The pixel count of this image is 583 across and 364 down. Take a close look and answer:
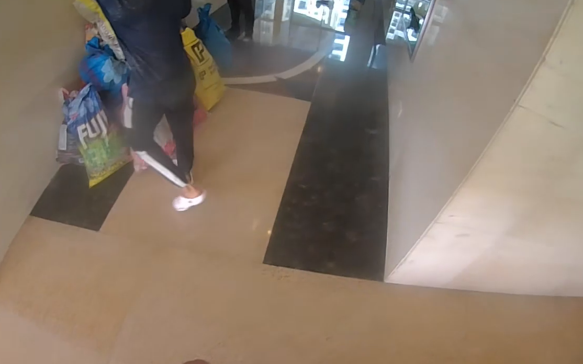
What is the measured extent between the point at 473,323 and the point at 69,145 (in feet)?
8.364

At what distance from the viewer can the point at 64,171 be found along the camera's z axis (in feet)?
5.506

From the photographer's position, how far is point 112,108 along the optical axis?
5.697 feet

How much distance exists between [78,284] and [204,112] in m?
1.374

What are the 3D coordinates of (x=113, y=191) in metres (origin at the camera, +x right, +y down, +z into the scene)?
(-1.068, 0.028, 1.722)

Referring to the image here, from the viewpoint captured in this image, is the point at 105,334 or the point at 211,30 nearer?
the point at 105,334

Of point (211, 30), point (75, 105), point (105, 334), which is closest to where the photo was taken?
point (105, 334)

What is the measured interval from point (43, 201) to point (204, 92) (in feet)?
4.334

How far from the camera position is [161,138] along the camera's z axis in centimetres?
175.0

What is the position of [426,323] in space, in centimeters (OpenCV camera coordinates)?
(66.5, 67.0, 135.6)

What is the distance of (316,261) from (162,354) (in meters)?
0.900

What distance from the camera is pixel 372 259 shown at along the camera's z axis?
1628 millimetres

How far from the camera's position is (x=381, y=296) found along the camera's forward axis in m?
1.459

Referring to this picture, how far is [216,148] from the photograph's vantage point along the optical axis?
1.993 meters

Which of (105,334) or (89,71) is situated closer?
(105,334)

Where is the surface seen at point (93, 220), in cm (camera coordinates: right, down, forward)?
(-114.7, 18.3, 159.2)

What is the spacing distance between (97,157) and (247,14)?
6.479 feet

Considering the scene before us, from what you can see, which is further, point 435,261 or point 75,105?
point 75,105

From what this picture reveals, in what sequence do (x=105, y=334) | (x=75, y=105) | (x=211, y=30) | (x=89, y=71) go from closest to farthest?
(x=105, y=334) < (x=75, y=105) < (x=89, y=71) < (x=211, y=30)

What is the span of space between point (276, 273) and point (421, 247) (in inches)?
27.58

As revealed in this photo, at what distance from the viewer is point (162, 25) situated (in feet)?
3.217

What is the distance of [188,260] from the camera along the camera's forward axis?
1.522m

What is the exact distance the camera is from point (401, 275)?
4.828ft
